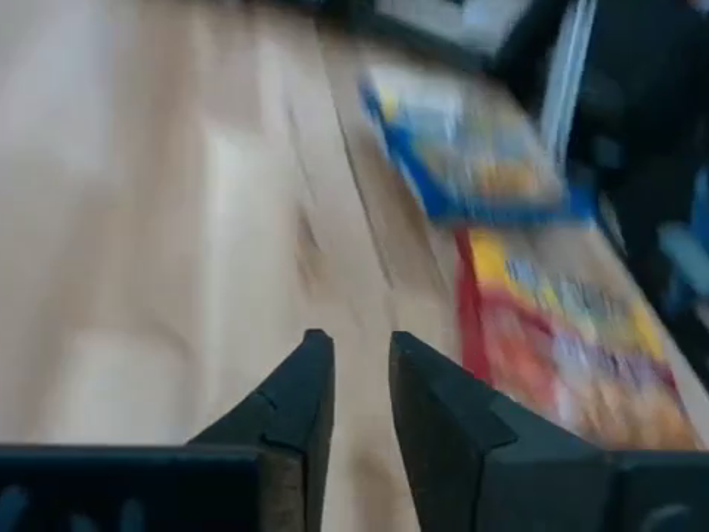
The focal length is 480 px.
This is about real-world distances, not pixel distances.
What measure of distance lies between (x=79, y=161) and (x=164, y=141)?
0.161ft

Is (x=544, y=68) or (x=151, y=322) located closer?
(x=151, y=322)

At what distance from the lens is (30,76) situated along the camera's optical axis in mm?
243

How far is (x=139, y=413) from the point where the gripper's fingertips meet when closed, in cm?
9.5

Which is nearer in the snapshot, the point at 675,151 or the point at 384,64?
the point at 384,64

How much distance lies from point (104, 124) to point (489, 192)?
8.83 inches

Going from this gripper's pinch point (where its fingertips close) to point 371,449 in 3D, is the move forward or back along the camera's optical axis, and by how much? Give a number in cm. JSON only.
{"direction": "forward", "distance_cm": 7.8}

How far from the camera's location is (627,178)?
654 millimetres

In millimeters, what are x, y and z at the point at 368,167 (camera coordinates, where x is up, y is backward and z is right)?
(66, -325, 9)

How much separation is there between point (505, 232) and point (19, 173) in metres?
0.290

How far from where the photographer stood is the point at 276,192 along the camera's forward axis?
26.7cm

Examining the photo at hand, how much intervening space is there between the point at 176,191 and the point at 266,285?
0.069 metres

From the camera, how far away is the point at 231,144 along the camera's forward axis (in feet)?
0.912

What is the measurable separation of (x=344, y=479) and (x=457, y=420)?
0.405 ft

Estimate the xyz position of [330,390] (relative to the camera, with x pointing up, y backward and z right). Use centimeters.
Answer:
(-2.1, -7.9, -0.4)

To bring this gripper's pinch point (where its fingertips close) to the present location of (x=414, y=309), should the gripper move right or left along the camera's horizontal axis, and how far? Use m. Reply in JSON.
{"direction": "right", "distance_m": 0.028}

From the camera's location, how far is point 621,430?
206 mm

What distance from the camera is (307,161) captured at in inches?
11.83

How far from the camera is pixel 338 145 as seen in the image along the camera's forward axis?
1.078 ft

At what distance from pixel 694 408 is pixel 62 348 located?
1.121 feet

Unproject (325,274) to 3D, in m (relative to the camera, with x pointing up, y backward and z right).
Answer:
(-0.004, -0.241, -0.015)

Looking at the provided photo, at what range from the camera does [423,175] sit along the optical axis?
0.291m

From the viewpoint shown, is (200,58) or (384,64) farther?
(384,64)

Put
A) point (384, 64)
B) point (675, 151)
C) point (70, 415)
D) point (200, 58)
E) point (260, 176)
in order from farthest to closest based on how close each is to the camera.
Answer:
point (675, 151), point (384, 64), point (200, 58), point (260, 176), point (70, 415)

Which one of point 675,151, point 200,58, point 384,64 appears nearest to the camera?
point 200,58

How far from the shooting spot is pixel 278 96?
0.339m

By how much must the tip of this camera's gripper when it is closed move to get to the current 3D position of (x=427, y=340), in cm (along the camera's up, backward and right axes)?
(-1.7, -13.2, 3.3)
